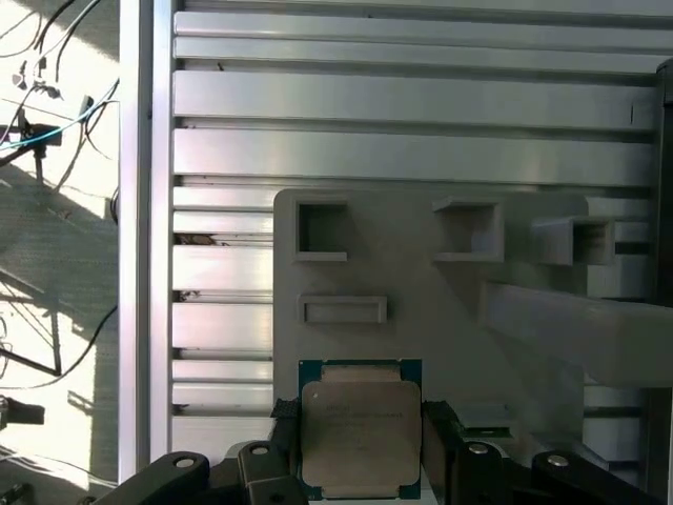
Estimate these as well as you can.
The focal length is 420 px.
Which one is closer to the lens, pixel (x=492, y=122) or the cpu seen at (x=360, y=433), in this image? Answer in JSON.
=> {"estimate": "cpu seen at (x=360, y=433)"}
What distance is the grey holder block seen at (x=421, y=305) from the camera at? I need it in inches. Answer in JSON.
=> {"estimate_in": 11.1}
Please determine whether pixel (x=289, y=363) is closer to the camera than pixel (x=424, y=418). Answer in JSON.
=> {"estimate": false}
Give the depth of the slatted aluminium table seen at (x=421, y=105) relative to the camera. I need it in inches. Answer in JSON.
=> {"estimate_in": 11.2}
